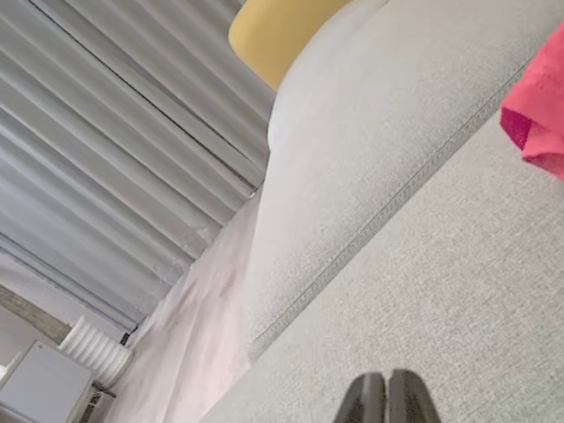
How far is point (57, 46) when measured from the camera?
12.361 feet

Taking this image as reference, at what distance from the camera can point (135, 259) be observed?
413.1cm

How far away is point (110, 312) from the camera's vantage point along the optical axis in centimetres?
425.5

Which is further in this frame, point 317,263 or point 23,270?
point 23,270

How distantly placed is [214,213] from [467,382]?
12.529 ft

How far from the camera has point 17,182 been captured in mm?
4019

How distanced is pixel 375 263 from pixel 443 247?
0.081 m

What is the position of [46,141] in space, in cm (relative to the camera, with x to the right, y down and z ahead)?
(-138.0, -38.4, 393.5)

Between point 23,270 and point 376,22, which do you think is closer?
point 376,22

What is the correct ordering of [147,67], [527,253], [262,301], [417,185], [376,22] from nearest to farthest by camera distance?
1. [527,253]
2. [417,185]
3. [262,301]
4. [376,22]
5. [147,67]

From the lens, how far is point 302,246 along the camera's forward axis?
26.87 inches

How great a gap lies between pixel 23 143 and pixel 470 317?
405.6cm

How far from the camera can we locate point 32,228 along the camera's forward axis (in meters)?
4.104

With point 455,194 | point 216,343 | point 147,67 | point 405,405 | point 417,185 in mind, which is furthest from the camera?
point 147,67

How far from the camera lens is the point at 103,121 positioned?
3.879 metres

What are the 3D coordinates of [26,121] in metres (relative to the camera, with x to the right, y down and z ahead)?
(-1.466, -0.493, 3.900)

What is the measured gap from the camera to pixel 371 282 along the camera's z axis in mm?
364

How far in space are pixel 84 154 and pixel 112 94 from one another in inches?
16.18

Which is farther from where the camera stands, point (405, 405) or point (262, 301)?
point (262, 301)

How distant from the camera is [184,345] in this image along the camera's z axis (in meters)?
2.640

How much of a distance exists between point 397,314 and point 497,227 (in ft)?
0.220

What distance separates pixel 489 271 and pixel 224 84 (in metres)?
3.612

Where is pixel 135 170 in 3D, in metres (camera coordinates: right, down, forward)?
(-0.880, -0.229, 3.956)
